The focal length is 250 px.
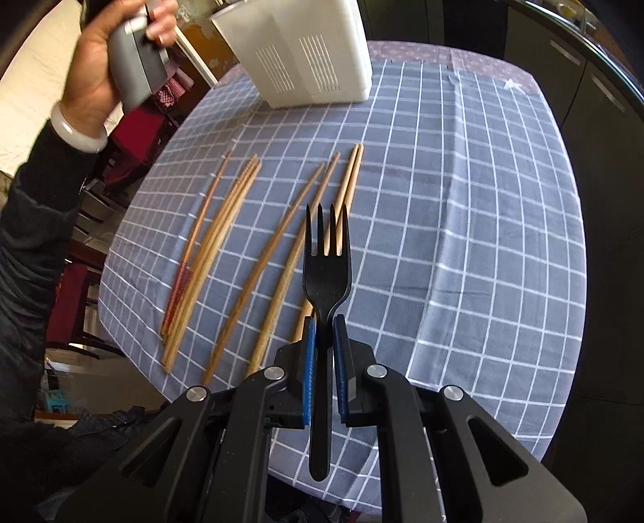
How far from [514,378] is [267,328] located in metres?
0.195

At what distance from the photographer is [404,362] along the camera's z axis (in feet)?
0.504

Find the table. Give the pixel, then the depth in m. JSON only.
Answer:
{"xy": [462, 200], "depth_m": 0.174}

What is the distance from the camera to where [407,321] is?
0.162 meters

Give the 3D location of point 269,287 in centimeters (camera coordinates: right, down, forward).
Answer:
(-4.1, 1.8, 20.0)

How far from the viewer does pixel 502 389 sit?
0.409 feet

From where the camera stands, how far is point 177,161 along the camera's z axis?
0.313 meters

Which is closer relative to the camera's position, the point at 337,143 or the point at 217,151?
the point at 337,143

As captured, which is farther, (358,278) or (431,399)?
(358,278)

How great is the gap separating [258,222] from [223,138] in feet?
0.545

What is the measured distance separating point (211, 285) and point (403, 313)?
0.170m

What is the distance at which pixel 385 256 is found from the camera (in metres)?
0.180

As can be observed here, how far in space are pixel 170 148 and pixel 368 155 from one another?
344 millimetres

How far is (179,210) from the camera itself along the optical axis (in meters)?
0.270

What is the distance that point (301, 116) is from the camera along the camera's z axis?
25.7 cm

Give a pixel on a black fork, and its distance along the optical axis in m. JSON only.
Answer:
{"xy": [327, 274], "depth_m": 0.131}

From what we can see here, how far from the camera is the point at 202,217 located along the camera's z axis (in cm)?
25.0

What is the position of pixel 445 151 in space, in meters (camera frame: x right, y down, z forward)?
(0.116, -0.105, 0.191)

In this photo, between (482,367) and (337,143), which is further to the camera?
(337,143)

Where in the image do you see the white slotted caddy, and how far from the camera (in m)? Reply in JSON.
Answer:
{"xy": [305, 60], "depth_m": 0.187}
